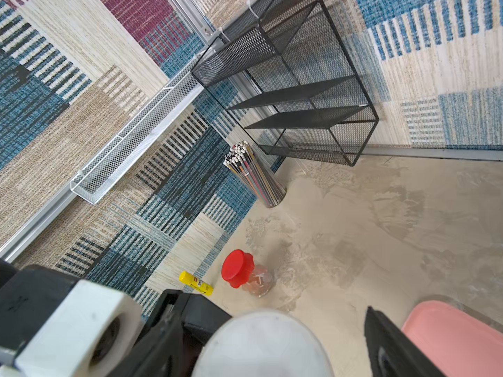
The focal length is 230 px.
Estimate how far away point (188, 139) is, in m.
0.69
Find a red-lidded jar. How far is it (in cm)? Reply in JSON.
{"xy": [237, 270], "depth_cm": 47.2}
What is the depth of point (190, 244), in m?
0.75
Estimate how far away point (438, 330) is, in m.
0.31
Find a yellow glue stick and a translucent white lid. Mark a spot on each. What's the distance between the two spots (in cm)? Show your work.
Yellow glue stick: pixel (196, 282), depth ≈ 61.7 cm
Translucent white lid: pixel (262, 359), depth ≈ 8.5 cm
Gap in the image plane ≈ 25.8 cm
Depth gap = 61.7 - 8.5 = 53.2 cm
Total distance = √(gap in the image plane² + depth gap²) = √(25.8² + 53.2²) = 59.1 cm
